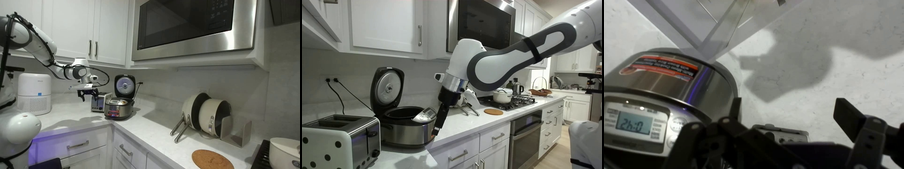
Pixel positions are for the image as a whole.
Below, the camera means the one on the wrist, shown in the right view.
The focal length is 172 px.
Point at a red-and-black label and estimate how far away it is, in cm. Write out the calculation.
Pixel: (660, 67)
Edge pixels: (630, 64), (697, 71)
Apparent size = √((697 - 630)² + (71 - 64)²) = 67 px
Physical size ≈ 10.0 cm
Distance from the camera = focal length × physical size / apparent size = 172 × 10.0 / 67 = 25.7 cm
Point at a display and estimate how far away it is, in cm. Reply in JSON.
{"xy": [633, 124], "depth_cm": 21.5}
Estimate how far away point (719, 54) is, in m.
0.337
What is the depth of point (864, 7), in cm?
26.2
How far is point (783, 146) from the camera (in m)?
0.083
